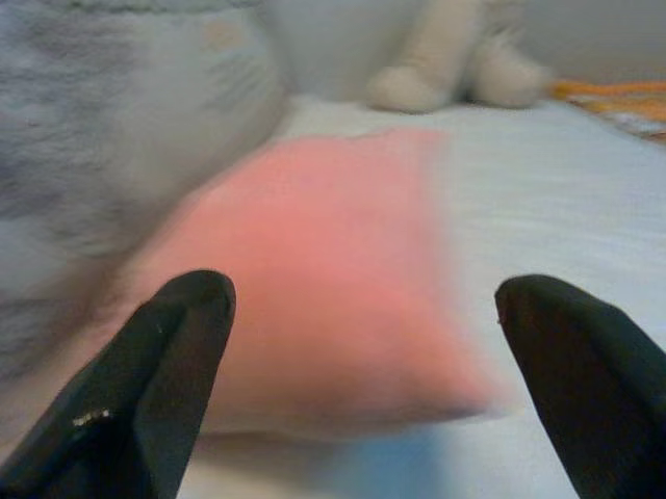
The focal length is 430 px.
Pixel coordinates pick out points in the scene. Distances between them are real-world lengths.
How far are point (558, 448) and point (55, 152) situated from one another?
0.39 metres

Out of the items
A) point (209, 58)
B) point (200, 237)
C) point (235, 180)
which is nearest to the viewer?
point (200, 237)

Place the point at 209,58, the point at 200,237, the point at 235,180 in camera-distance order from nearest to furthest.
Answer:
the point at 200,237
the point at 235,180
the point at 209,58

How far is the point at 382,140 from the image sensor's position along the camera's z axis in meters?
0.43

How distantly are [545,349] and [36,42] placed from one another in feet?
1.47

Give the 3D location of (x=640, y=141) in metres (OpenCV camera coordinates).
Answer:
(0.594, -0.213, 0.819)

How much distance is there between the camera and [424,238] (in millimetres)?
297

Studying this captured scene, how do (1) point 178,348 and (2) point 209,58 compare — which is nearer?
(1) point 178,348

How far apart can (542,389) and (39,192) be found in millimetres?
360

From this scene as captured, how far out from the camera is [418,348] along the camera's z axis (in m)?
0.21

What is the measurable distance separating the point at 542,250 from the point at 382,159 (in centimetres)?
23.2

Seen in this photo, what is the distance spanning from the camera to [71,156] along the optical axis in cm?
35.1

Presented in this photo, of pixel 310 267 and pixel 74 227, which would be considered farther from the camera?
pixel 74 227

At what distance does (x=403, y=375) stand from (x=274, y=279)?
0.289ft

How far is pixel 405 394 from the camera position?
209mm

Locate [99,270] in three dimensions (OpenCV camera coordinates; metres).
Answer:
(-0.198, 0.017, 0.352)

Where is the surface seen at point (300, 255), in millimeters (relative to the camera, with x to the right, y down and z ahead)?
(-22, 3, 252)

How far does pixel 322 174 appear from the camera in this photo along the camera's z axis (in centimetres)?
34.4

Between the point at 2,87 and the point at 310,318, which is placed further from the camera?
the point at 2,87

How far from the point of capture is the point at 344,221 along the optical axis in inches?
11.17

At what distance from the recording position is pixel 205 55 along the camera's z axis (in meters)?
0.64

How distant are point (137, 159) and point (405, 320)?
34.0cm

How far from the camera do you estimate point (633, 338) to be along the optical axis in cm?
6.8
